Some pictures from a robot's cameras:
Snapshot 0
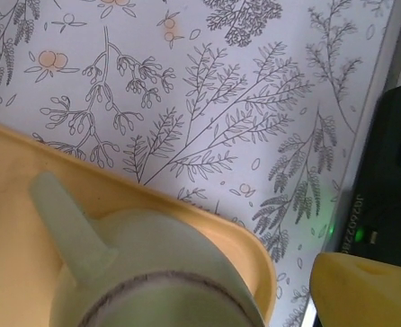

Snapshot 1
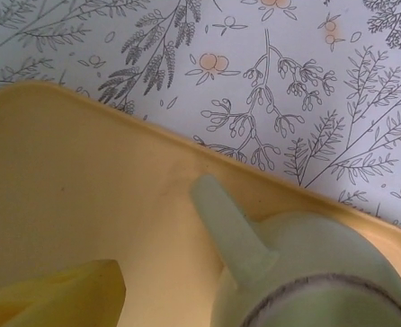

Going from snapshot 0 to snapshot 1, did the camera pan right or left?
left
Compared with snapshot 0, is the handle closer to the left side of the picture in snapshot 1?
no
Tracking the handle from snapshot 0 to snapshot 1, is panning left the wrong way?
yes
